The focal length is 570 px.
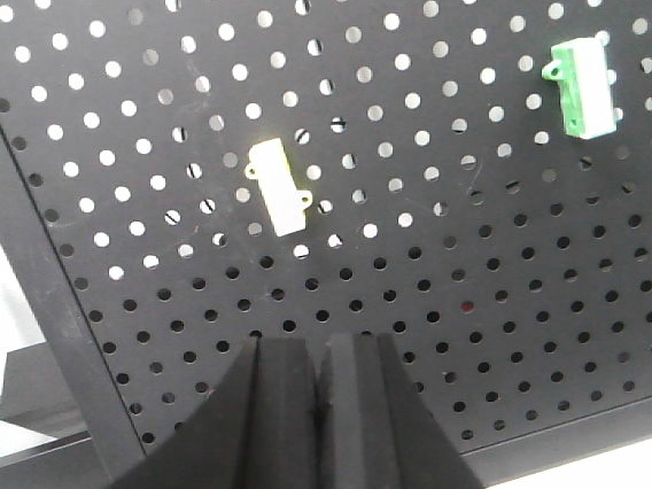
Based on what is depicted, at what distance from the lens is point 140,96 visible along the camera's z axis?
223mm

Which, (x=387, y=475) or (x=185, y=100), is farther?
(x=185, y=100)

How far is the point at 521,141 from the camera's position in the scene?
23.6cm

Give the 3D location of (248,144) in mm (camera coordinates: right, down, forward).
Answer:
(-32, -41, 230)

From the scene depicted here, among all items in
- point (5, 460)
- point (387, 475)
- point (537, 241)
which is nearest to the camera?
point (387, 475)

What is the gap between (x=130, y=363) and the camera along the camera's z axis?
0.831 ft

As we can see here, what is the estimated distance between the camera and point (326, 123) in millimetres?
229

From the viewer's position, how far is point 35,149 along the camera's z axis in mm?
227

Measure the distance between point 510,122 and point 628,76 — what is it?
0.050 metres

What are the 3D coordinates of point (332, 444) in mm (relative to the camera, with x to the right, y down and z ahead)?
(1, 28, 80)

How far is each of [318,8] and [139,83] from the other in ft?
0.249

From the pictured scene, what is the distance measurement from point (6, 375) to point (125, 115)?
268 millimetres

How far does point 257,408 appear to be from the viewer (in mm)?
89

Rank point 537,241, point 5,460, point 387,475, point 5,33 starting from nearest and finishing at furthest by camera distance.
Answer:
point 387,475 → point 5,33 → point 537,241 → point 5,460

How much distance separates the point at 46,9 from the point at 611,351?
27.9 centimetres

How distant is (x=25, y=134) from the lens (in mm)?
225

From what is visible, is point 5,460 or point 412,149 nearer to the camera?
point 412,149

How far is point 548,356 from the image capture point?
264 millimetres

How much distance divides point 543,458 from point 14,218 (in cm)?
26.3

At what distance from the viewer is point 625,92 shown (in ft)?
0.766

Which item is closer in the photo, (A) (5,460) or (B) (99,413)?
(B) (99,413)

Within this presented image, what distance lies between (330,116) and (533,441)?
0.181 metres

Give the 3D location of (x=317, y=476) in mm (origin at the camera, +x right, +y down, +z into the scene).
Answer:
(-1, 31, 78)
